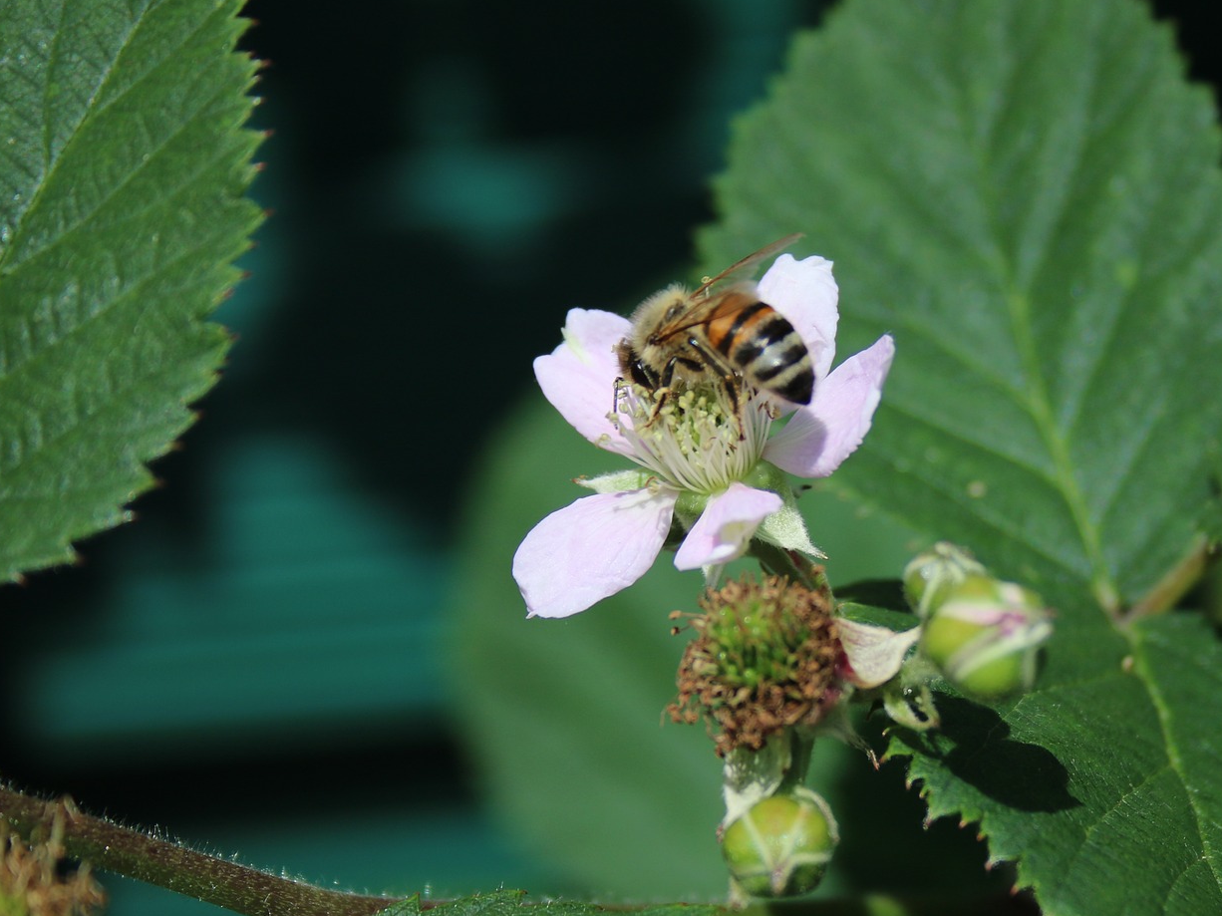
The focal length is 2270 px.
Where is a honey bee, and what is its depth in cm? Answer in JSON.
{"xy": [717, 338], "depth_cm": 15.6}
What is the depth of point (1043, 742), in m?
0.139
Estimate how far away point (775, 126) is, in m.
0.183
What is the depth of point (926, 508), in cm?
16.4
